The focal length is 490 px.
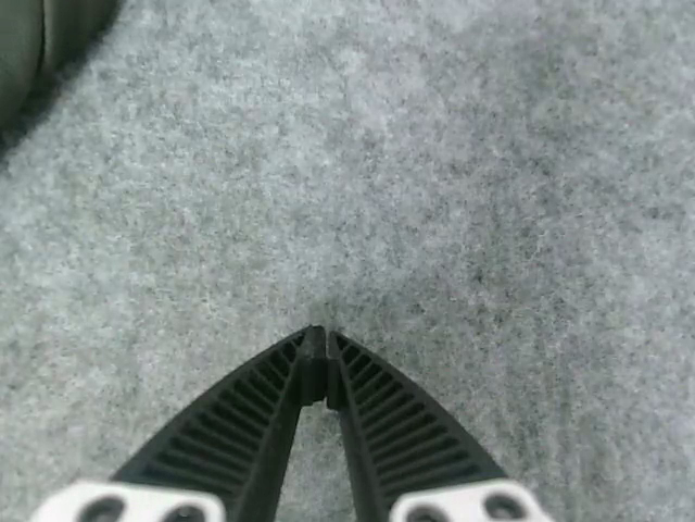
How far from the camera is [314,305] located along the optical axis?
0.138m

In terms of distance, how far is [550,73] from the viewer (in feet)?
0.487

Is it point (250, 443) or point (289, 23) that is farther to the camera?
point (289, 23)

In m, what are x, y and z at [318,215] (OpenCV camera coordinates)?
(-0.011, -0.013, 0.141)

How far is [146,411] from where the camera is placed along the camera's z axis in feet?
0.438

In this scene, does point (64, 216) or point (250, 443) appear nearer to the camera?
point (250, 443)

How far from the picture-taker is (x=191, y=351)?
5.34 inches

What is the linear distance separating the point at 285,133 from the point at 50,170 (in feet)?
0.220

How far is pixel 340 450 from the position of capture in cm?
13.3

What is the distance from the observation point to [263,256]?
13.9cm

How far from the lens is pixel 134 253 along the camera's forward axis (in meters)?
0.138

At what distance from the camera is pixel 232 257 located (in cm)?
13.9

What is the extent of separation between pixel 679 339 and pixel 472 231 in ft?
0.219

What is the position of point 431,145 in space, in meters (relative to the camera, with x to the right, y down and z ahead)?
(0.022, -0.034, 0.145)

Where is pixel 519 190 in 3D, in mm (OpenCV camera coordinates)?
(47, -21, 144)

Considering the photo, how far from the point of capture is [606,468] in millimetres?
136

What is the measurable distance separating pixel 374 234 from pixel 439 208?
0.021m

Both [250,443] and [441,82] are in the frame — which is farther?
[441,82]

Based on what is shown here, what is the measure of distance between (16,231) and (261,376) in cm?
8.8

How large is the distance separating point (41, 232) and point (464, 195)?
120 mm

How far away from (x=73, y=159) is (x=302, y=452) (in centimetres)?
10.5
